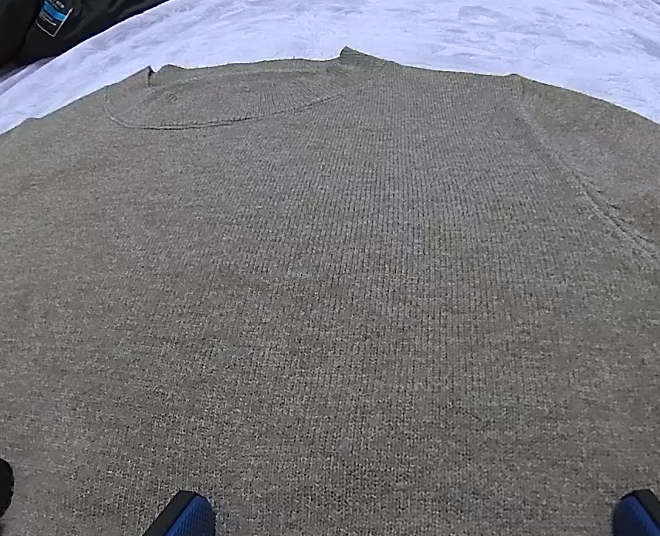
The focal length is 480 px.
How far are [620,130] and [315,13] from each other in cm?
27.3

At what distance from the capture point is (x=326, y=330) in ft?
0.411

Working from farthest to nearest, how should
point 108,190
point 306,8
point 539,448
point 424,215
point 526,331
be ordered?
point 306,8 > point 108,190 > point 424,215 > point 526,331 > point 539,448

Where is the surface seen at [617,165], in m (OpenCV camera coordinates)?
(0.112, -0.047, 0.164)

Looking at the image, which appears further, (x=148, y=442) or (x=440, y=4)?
(x=440, y=4)

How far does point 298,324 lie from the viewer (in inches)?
5.04

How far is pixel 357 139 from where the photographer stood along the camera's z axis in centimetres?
19.7

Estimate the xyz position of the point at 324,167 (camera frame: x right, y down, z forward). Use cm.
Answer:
(-0.3, -3.9, 18.3)

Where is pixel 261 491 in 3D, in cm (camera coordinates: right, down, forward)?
(-1.6, 4.7, 9.4)

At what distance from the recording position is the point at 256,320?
13.1 cm

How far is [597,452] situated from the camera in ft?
0.289

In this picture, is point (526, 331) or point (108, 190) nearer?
point (526, 331)

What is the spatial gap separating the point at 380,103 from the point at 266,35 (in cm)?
16.2

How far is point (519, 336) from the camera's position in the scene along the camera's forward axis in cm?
11.5

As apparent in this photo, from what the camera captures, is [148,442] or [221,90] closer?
[148,442]

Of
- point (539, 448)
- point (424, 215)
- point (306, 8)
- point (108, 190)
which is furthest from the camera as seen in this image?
point (306, 8)

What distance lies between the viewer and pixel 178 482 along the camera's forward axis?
98 mm

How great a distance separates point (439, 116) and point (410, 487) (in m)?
0.168

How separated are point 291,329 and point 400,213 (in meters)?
0.056

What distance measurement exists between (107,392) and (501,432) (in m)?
0.105

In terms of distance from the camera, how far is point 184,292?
0.469ft

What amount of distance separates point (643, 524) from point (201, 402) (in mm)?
105

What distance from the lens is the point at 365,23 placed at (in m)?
0.336
